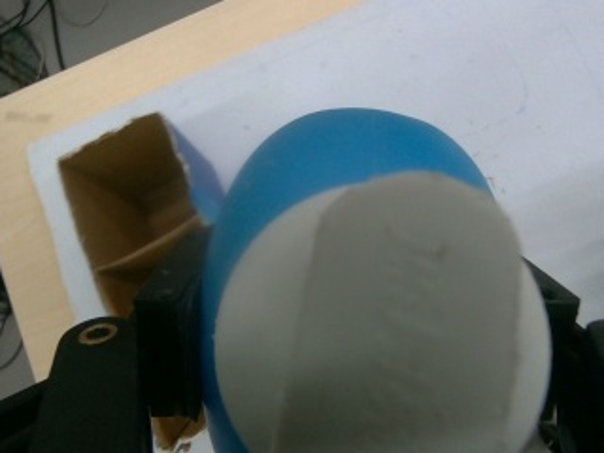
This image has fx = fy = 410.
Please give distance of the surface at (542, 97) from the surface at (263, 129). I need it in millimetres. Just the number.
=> 331
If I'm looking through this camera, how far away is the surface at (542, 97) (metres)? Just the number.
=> 0.481
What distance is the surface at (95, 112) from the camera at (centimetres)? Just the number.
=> 52.4
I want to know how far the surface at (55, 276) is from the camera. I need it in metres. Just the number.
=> 0.510
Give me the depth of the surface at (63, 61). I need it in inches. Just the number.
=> 48.5
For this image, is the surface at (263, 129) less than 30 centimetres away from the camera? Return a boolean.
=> False
